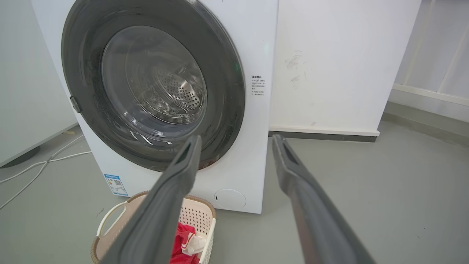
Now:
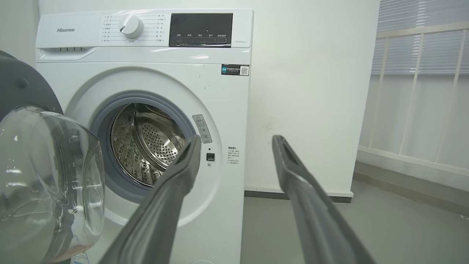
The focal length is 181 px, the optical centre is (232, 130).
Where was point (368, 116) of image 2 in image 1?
[408, 48]
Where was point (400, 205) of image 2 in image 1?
[429, 145]
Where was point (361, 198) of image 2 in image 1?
[387, 138]
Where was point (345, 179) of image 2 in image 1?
[372, 120]
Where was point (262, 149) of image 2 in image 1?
[284, 88]
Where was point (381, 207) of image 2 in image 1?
[408, 147]
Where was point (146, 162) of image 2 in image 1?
[165, 103]
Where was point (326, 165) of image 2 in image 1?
[354, 104]
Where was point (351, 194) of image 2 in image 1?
[378, 133]
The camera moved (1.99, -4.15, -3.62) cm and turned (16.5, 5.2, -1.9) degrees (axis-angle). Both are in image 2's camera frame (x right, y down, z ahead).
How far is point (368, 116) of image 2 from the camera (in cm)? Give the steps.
Match in image 1: (408, 48)
Lens distortion: too large to triangulate
Depth ≈ 144.0 cm
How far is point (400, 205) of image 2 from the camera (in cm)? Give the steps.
Match in image 1: (429, 145)
Lens distortion: too large to triangulate
Depth ≈ 109.6 cm
